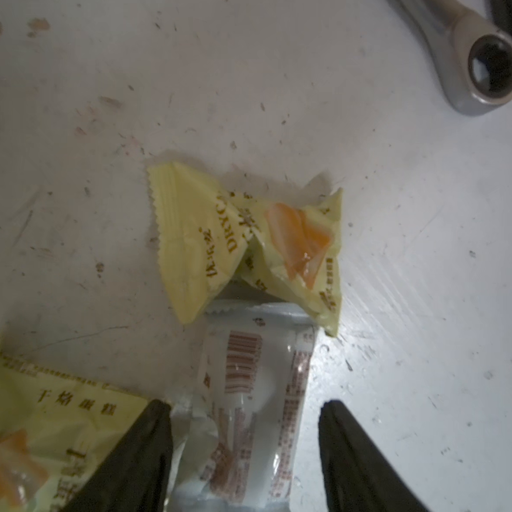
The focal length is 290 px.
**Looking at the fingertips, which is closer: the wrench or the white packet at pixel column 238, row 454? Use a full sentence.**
Of the wrench and the white packet at pixel column 238, row 454, the one the claw is nearest to is the white packet.

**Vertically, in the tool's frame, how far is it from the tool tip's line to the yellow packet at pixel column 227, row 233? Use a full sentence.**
In the gripper frame, the vertical correction needed to align with the yellow packet at pixel column 227, row 233 is 5.2cm up.

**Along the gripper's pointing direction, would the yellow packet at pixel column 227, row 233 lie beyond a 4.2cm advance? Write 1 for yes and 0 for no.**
0

